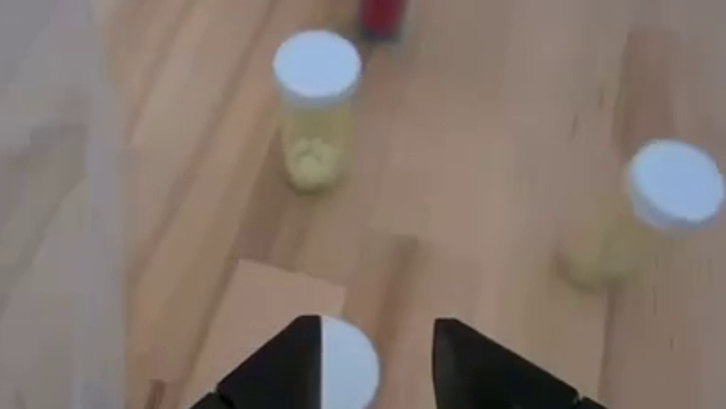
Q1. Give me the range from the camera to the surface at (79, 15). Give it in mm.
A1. Maybe 271 mm.

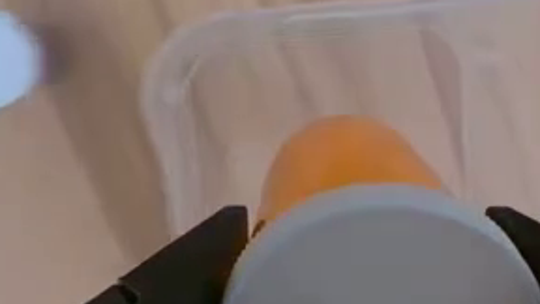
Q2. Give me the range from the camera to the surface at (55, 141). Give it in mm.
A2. Maybe 236 mm.

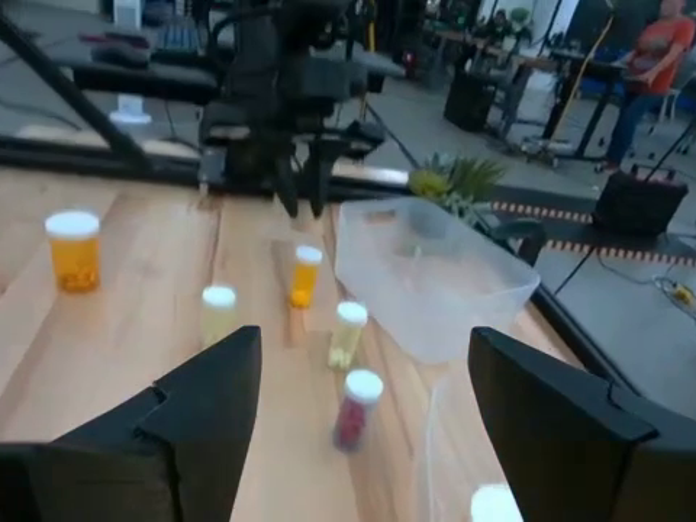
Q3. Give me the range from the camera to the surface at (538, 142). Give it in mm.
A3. Maybe 4638 mm.

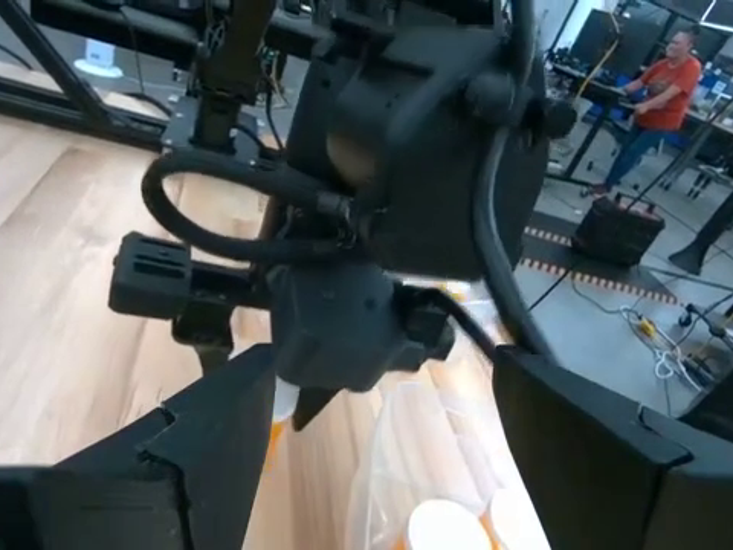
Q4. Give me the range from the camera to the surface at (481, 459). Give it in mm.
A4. Maybe 399 mm.

